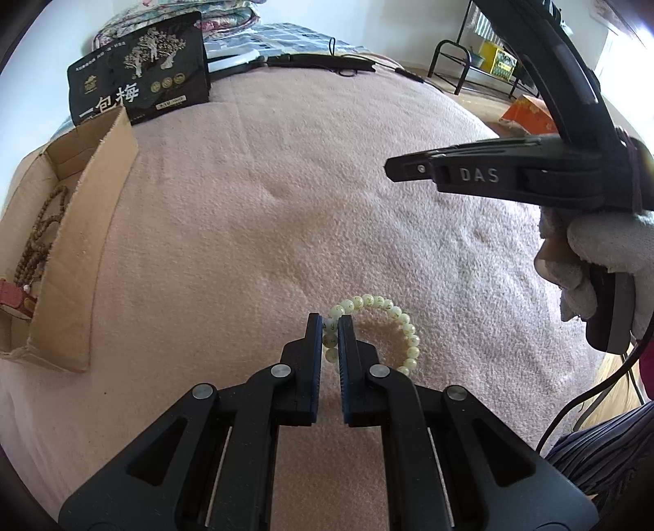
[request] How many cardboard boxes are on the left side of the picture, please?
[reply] One cardboard box
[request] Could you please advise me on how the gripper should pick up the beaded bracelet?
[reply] Close the jaws gently around a section of the beads and lift slowly so the string isn't strained.
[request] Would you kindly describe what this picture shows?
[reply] A black two-jawed gripper reaches toward a pale beaded bracelet on a pink fuzzy surface, with an open cardboard box and a black packet to the left and a gloved hand holding a black device marked "DAS" on the right.
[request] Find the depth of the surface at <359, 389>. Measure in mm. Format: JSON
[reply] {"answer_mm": 73}
